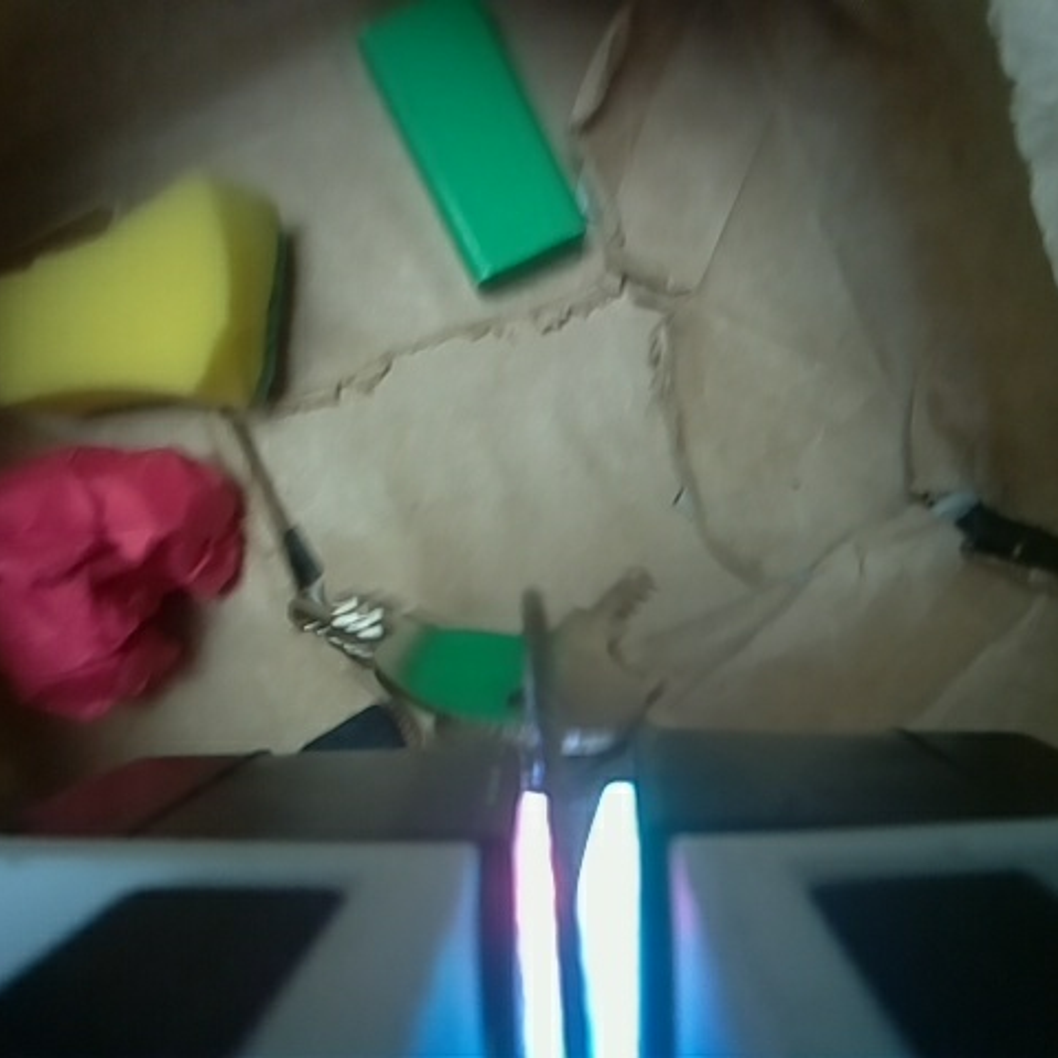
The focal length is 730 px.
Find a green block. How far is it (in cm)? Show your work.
Location: (441, 71)
Edge pixels: (416, 160), (529, 107)
Size in the image = sqrt((529 - 416)^2 + (160 - 107)^2) = 125 px
True size ≈ 2.8 cm
Distance = focal length * true size / size in the image = 730 * 2.8 / 125 = 16.4 cm
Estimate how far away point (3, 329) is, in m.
0.138
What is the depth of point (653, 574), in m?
0.189
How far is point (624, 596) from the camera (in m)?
0.189
